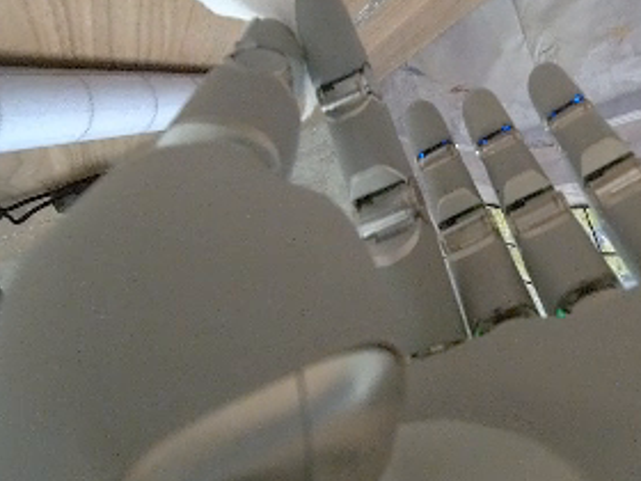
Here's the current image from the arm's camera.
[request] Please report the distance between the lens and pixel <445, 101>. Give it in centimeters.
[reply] Close to 80 centimeters.
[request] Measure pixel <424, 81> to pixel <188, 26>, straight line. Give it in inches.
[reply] roughly 23 inches
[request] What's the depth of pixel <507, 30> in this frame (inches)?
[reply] I'd say 25 inches.
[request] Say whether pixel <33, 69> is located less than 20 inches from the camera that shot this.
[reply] Yes.
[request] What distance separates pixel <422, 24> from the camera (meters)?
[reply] It's about 0.61 meters away.
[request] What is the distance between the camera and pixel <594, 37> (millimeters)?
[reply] It's roughly 513 millimeters from the lens.
